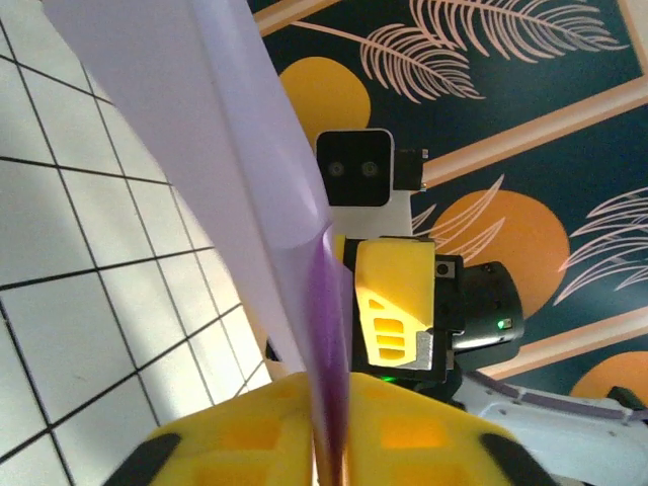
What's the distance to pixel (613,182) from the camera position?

About 634 mm

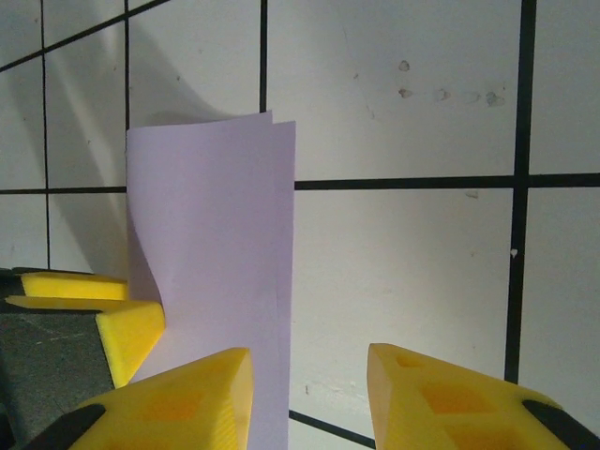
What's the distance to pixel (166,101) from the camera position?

About 196 mm

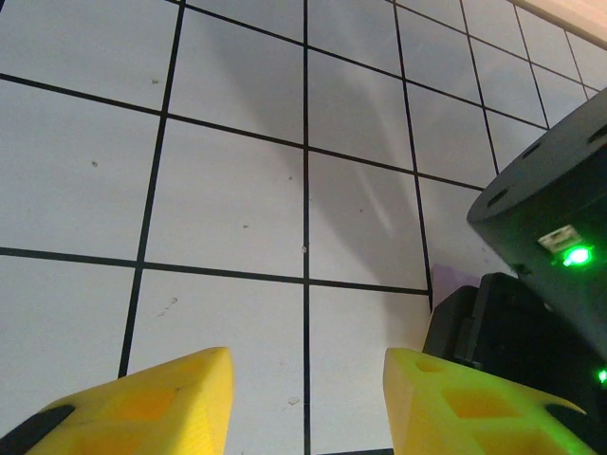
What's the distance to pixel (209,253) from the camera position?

About 222 mm

